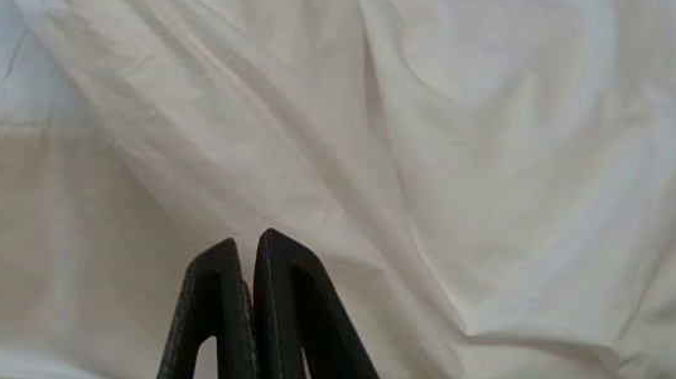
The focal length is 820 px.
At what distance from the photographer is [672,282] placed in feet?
1.541

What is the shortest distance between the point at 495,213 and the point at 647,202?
0.249 ft

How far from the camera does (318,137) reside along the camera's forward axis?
0.429 m

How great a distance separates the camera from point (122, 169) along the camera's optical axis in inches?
20.94

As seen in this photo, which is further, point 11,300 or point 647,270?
point 11,300

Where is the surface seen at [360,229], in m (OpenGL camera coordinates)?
(0.009, -0.021, -0.430)

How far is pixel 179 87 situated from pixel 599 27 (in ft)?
0.813

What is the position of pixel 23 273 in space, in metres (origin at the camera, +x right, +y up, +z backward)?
(-0.233, -0.061, -0.576)

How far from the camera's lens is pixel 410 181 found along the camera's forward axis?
456 millimetres

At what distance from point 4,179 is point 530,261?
34.4 cm

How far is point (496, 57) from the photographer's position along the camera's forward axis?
0.492 metres

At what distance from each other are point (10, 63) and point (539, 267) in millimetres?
360

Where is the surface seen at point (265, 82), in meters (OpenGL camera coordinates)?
(-0.039, 0.054, -0.428)

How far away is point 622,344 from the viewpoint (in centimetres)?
43.3

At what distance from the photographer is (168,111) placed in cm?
42.1

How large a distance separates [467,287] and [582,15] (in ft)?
0.604

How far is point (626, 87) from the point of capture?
49.4 centimetres

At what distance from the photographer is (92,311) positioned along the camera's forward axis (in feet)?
1.894

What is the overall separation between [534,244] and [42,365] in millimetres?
374

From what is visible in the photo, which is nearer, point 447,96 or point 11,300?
point 447,96
